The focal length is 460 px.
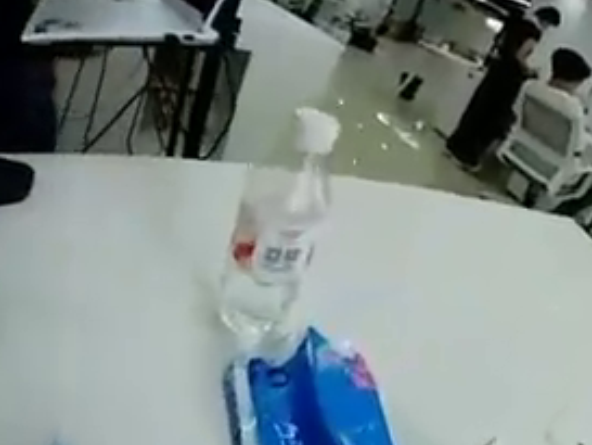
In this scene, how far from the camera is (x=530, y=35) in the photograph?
304.9 cm

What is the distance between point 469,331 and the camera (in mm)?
448

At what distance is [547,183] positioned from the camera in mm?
2427

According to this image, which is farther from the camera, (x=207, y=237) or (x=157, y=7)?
(x=157, y=7)

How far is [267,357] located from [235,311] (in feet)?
0.14

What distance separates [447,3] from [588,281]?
17.896 feet

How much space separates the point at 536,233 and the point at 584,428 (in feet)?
1.58

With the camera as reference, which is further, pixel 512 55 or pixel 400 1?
pixel 400 1

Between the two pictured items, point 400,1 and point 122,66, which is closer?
point 122,66

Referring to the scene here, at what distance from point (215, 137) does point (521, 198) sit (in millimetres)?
2205

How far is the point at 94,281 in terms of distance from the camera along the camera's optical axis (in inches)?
14.00

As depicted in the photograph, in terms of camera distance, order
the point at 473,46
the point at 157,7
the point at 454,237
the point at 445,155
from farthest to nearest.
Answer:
the point at 473,46 > the point at 445,155 > the point at 157,7 > the point at 454,237

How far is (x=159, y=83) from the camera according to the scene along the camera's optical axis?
192.0 cm

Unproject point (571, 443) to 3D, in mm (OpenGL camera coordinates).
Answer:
(261, -205, -340)

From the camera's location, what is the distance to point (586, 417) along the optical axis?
1.237ft

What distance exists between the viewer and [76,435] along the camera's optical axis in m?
0.24

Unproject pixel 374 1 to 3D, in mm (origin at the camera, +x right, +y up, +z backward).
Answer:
(913, 2967, -5510)

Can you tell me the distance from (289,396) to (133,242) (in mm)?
213

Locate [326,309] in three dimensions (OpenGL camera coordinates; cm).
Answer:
(2.7, -7.9, -41.3)

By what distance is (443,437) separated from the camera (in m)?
0.32

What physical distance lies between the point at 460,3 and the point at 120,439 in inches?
233.95

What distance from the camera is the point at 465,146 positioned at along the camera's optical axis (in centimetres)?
356.2

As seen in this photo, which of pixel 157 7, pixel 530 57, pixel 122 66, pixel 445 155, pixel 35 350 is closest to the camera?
pixel 35 350
